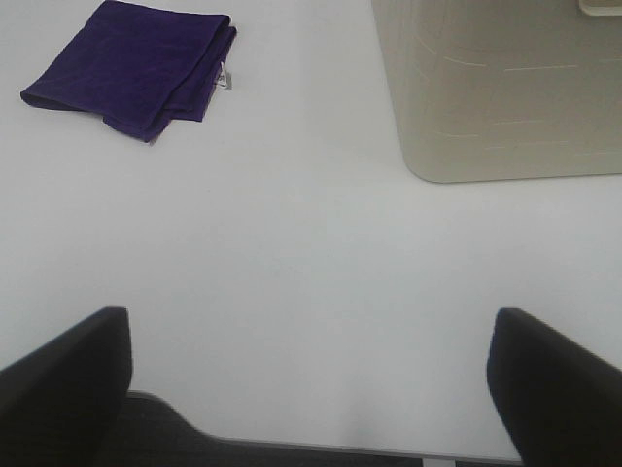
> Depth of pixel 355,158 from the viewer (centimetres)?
43.4
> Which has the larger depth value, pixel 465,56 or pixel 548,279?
pixel 548,279
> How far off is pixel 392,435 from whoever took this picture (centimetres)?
30.5
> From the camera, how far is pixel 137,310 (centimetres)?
35.5
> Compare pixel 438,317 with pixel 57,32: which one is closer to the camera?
pixel 438,317
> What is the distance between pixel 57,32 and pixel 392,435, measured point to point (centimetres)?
52.8
